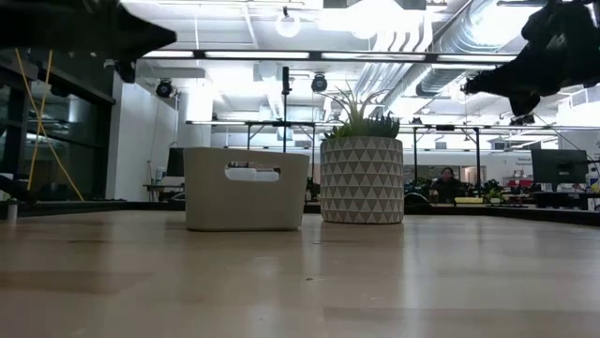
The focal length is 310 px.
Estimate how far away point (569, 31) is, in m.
0.323
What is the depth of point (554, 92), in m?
0.413
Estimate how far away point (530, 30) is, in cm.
43.1
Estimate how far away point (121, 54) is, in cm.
43.0
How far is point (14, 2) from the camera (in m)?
0.371
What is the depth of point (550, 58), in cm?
37.3
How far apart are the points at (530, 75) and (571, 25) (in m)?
0.077
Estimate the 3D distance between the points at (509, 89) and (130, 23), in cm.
51.8
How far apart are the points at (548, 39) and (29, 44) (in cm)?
67.5
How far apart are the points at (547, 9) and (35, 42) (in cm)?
65.9
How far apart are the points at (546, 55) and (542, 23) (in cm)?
6.2
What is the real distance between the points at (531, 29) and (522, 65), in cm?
7.0
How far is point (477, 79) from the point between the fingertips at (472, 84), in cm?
0.9
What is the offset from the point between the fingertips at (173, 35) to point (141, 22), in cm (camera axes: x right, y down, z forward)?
-3.4, -0.7, -2.3
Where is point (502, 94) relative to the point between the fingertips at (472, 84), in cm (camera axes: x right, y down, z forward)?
4.0, 1.6, -0.5
